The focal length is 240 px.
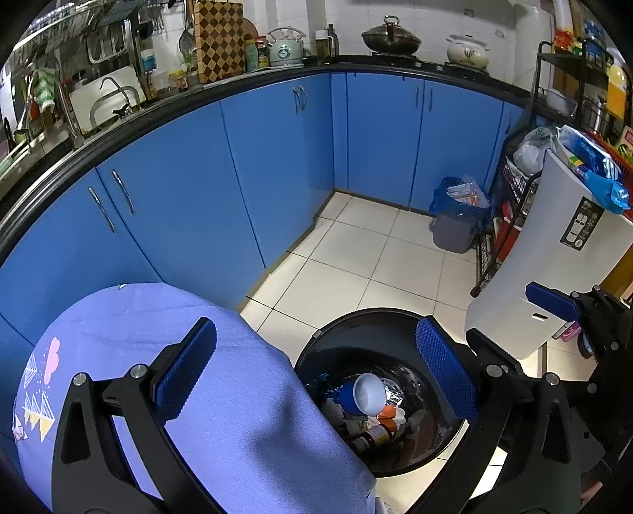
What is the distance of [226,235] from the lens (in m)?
0.731

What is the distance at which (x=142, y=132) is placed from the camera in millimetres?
372

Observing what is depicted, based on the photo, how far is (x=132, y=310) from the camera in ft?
0.819

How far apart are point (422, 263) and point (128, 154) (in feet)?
3.706

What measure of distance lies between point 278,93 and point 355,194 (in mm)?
861

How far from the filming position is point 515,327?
0.563 metres

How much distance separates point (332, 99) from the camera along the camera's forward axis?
1040 millimetres

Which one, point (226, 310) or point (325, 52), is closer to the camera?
point (226, 310)

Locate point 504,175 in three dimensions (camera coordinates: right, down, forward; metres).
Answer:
(0.752, -0.315, 0.715)

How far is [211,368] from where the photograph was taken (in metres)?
0.200

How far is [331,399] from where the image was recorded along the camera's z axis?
0.403 m

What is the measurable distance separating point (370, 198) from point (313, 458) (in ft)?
4.562

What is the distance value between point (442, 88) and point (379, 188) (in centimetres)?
65.9

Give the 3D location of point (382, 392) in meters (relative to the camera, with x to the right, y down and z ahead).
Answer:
(0.127, 0.263, 0.398)

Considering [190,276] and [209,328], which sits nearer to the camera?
[209,328]

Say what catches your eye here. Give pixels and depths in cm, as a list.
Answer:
- blue-and-white cup (366, 394): 39.2 cm
- brown bottle (376, 435): 32.3 cm
- orange scrap (386, 413): 37.0 cm

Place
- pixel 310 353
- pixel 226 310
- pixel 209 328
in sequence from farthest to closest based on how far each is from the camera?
pixel 310 353
pixel 226 310
pixel 209 328

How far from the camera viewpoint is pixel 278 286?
100.7 cm
